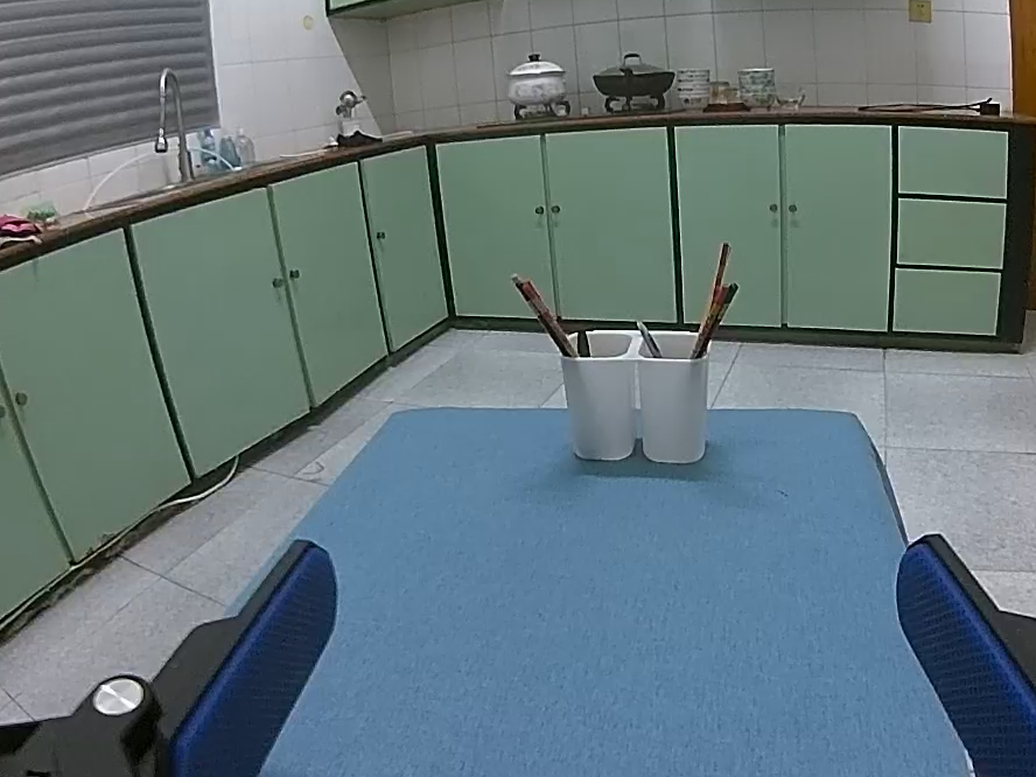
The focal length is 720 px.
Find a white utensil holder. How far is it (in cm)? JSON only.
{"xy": [671, 380], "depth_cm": 71.8}
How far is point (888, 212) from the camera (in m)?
2.185
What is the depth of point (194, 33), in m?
2.057
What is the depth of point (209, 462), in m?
1.695
